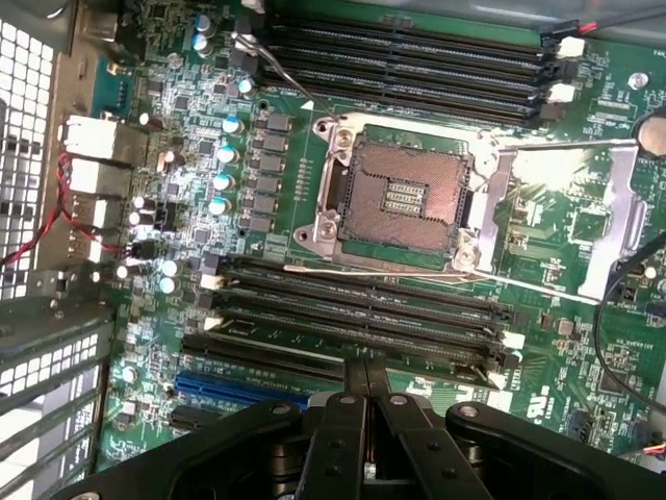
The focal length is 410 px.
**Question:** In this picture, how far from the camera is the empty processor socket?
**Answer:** Approx. 8.1 inches.

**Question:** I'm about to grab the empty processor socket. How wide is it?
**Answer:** Approx. 2.3 inches.

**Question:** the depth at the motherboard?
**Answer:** Approx. 8.1 inches.

